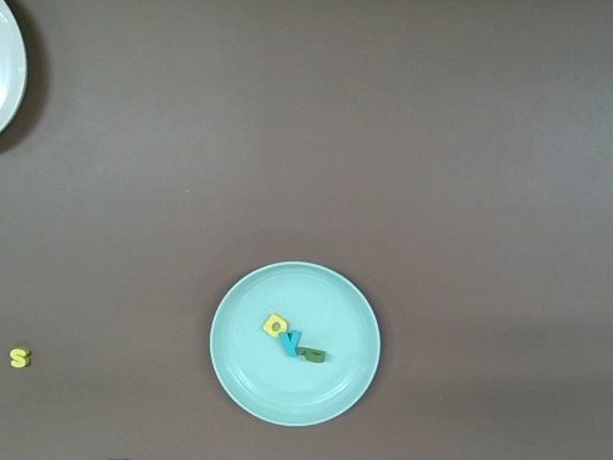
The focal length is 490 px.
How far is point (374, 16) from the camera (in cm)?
52.6
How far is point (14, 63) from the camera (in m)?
0.54
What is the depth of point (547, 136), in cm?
54.0
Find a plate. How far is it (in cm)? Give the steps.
Position in the image: (287, 390)
Edges: (210, 343), (379, 343)
Apparent size = 379 - 210 = 169 px
True size ~ 19.9 cm
Distance from the camera = focal length * true size / apparent size = 490 * 19.9 / 169 = 57.7 cm
